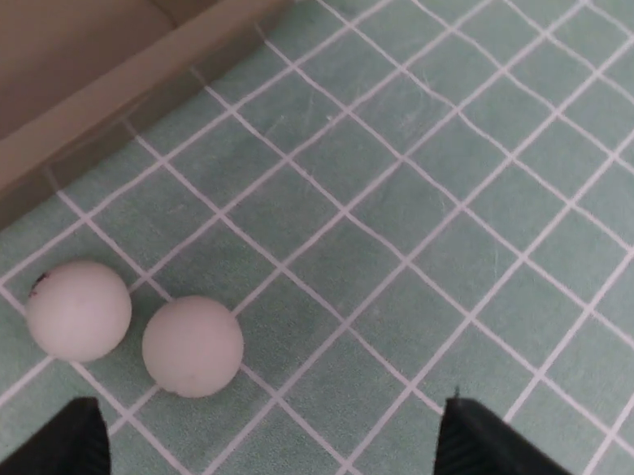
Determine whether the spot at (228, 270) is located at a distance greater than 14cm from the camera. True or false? true
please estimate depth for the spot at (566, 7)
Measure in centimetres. 51.8cm
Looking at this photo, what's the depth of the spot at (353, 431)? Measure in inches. 12.5in
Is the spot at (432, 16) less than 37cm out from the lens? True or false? false
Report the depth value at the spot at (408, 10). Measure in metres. 0.473m
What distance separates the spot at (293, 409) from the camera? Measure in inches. 12.4in
